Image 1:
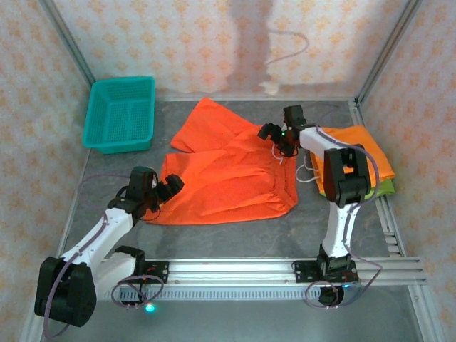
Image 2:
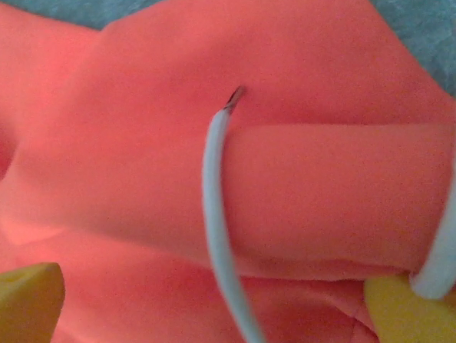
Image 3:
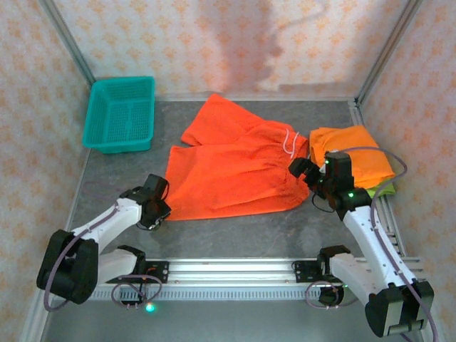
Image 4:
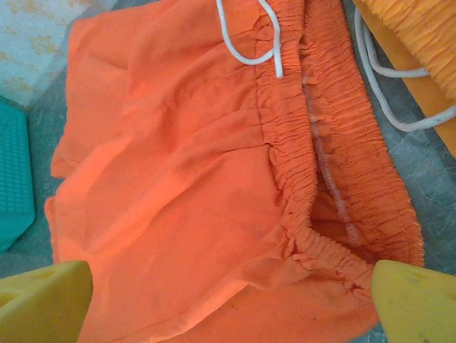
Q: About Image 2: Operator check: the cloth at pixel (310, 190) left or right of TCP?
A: Right
